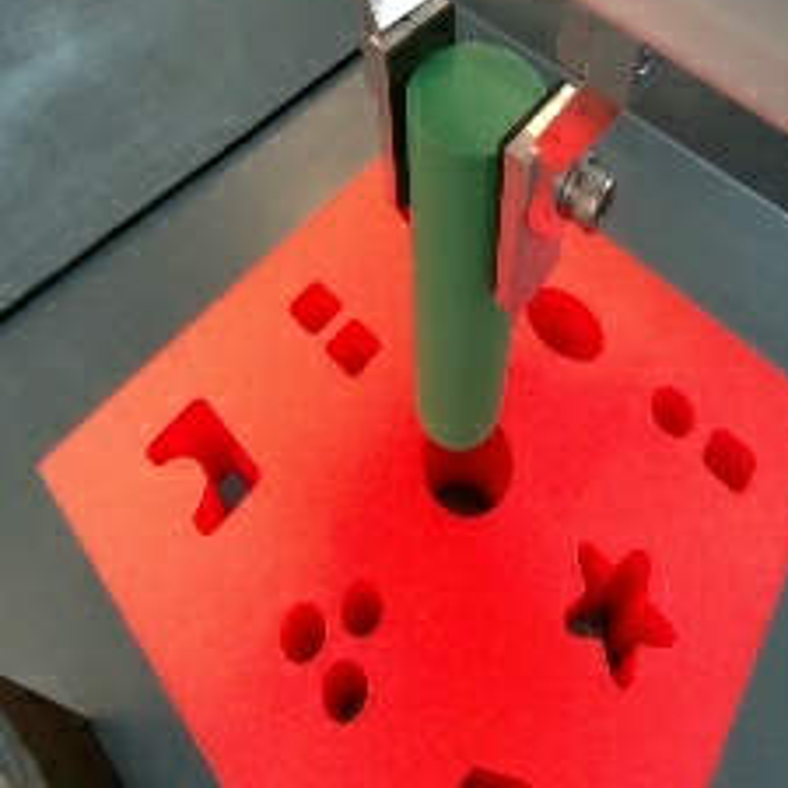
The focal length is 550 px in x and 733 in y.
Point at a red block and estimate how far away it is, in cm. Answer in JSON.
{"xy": [327, 593], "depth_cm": 18.7}
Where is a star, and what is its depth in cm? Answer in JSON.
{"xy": [614, 607], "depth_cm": 21.5}
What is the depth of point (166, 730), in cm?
20.9
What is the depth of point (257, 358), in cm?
23.0
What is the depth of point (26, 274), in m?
0.297
